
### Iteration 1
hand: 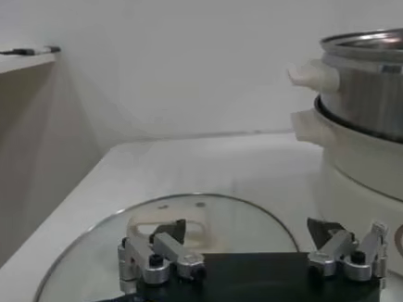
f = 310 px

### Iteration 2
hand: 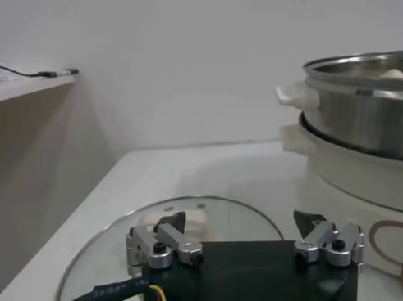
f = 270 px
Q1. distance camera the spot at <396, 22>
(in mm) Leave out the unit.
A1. 556

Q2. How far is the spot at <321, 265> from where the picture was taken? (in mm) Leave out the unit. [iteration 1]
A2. 146

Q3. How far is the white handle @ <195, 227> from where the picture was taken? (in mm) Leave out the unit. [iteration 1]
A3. 317

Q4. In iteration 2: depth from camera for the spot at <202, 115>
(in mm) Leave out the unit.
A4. 694

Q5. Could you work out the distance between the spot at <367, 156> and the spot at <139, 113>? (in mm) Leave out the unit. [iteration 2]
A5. 573

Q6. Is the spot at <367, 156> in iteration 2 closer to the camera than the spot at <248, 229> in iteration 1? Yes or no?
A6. yes

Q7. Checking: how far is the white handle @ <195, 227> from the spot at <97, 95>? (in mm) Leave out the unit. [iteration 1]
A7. 493

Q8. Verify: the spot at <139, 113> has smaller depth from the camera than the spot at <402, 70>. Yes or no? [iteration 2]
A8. no

